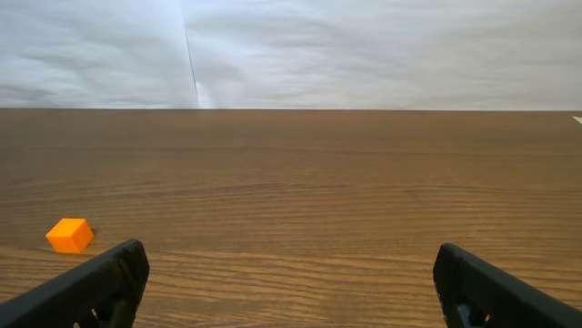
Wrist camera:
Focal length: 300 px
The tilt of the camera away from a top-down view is 57 degrees.
